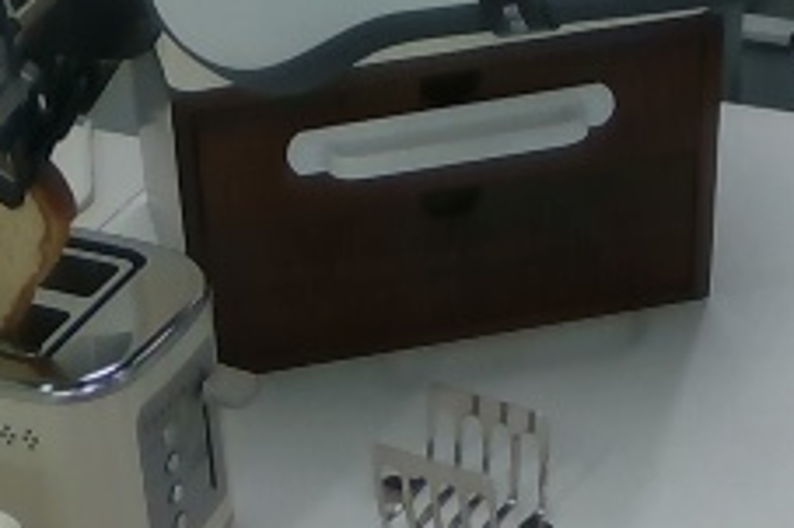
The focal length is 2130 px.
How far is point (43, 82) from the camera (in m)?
0.946
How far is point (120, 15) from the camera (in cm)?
91.9
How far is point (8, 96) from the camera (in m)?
0.948
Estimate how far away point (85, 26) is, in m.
0.922
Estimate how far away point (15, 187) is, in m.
1.035
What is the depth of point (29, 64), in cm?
94.9
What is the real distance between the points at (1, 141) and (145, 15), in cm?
8.6
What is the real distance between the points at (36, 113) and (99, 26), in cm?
8.5
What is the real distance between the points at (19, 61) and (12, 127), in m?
0.030
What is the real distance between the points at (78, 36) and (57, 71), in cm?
2.6
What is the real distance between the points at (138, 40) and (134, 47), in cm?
0.4
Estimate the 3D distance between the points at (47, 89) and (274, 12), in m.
0.227
